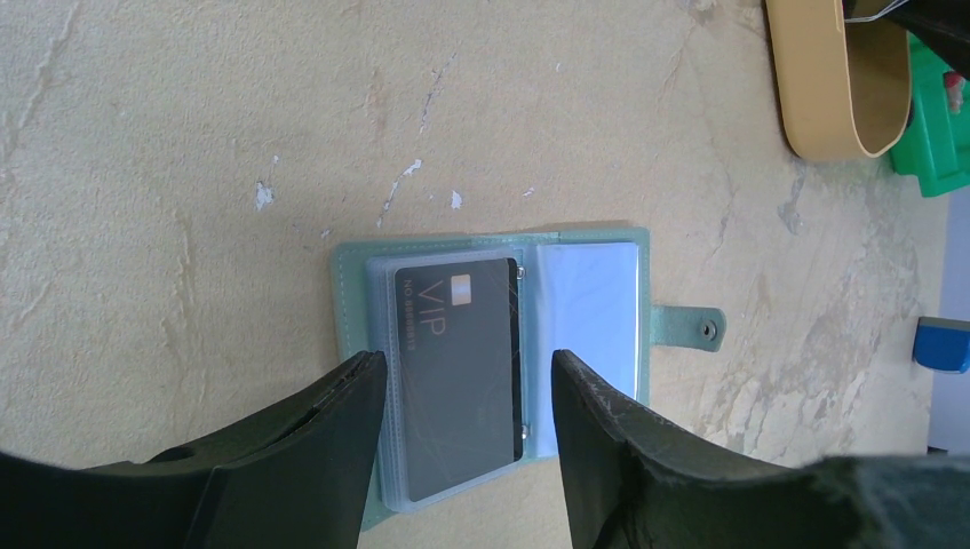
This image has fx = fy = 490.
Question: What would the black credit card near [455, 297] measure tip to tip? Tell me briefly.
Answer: Somewhere around 8.4 centimetres.

